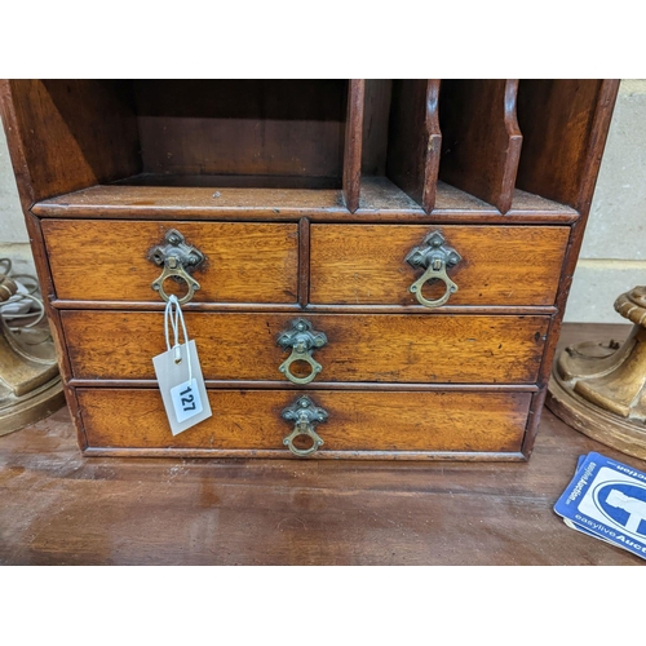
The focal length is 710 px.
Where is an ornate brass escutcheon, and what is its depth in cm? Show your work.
Pixel: (433, 268)
Opposite edges: (432, 306), (434, 231)
Size in the image = √((434 - 432)² + (306 - 231)²) = 75 px
Real size ≈ 5.2 cm
Depth = focal length × real size / size in the image = 710 × 5.2 / 75 = 49.2 cm
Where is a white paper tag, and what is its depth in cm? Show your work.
Pixel: (182, 389)
Opposite edges: (173, 349), (189, 428)
Size in the image = √((189 - 173)² + (428 - 349)²) = 81 px
Real size ≈ 6.0 cm
Depth = focal length × real size / size in the image = 710 × 6.0 / 81 = 52.6 cm
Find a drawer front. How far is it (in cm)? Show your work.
Pixel: (336, 357)
Opposite edges: (69, 341), (541, 349)
Size in the image = √((541 - 69)² + (349 - 341)²) = 472 px
Real size ≈ 35.6 cm
Depth = focal length × real size / size in the image = 710 × 35.6 / 472 = 53.6 cm
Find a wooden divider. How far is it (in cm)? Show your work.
Pixel: (481, 138)
Opposite edges: (473, 80), (501, 212)
Size in the image = √((501 - 473)² + (212 - 80)²) = 135 px
Real size ≈ 9.9 cm
Depth = focal length × real size / size in the image = 710 × 9.9 / 135 = 52.1 cm
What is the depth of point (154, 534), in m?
0.502
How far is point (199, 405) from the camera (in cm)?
54.5
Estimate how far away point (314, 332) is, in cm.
52.5
